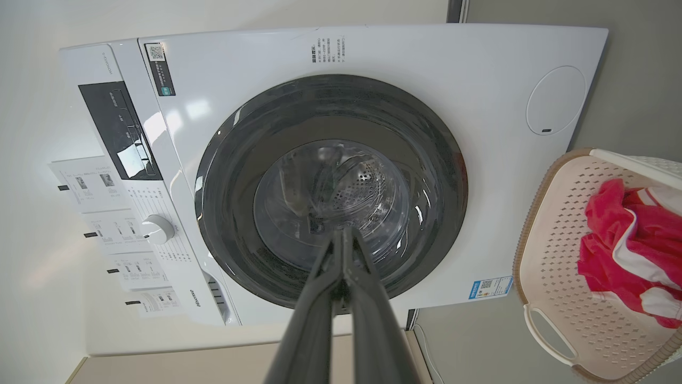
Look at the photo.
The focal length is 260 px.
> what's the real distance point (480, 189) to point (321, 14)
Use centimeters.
65 centimeters
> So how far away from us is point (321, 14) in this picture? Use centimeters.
74 centimeters
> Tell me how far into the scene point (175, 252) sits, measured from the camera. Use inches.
23 inches
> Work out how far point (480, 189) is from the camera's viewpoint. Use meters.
0.55 meters
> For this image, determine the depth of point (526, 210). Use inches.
23 inches
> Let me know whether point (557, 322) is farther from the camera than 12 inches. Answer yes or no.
yes
